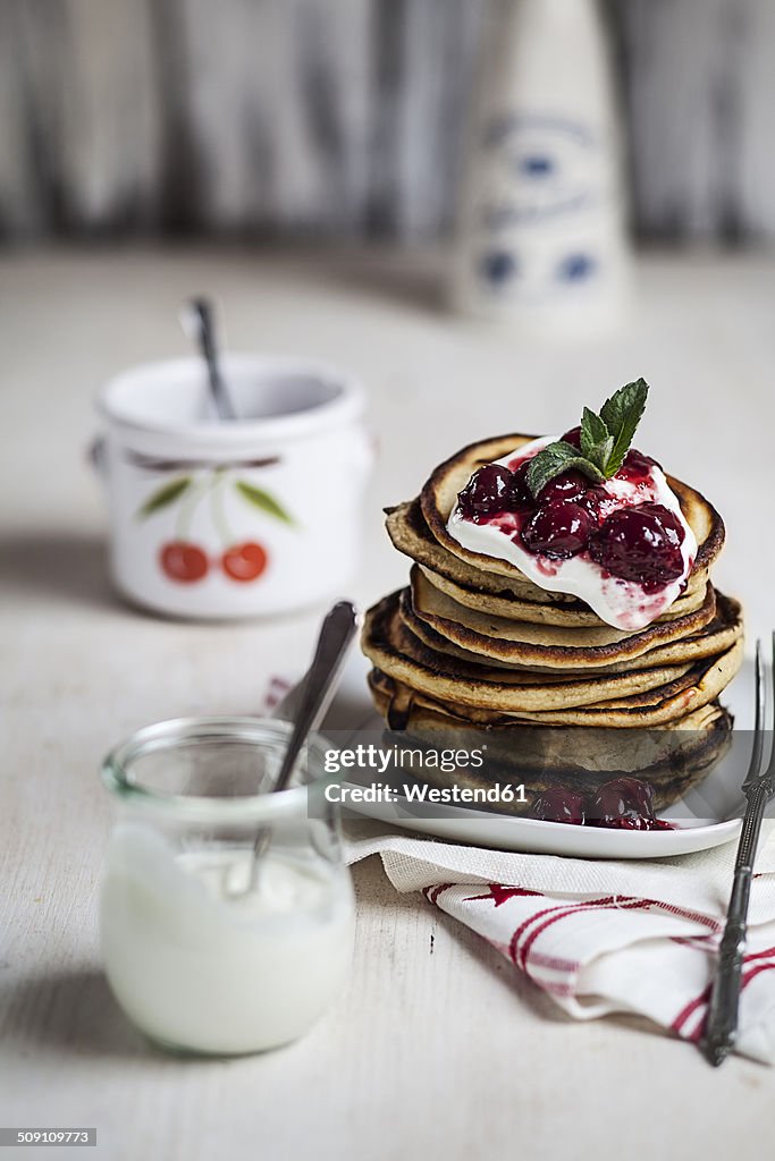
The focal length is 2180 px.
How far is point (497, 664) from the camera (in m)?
0.659
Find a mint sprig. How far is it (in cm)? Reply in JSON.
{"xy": [594, 440], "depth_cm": 65.6}
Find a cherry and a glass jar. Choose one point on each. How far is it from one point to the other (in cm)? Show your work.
Cherry: pixel (640, 544), depth ≈ 63.2 cm
Glass jar: pixel (213, 889), depth ≈ 56.8 cm
Offset in the image plane ≈ 14.9 cm
Depth offset = 63.2 − 56.8 = 6.4 cm
Straight-line distance = √(offset in the image plane² + depth offset²) = √(14.9² + 6.4²) = 16.2 cm
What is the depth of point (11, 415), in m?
1.178
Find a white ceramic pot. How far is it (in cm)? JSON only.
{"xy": [233, 485], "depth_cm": 85.5}
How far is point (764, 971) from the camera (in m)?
0.604
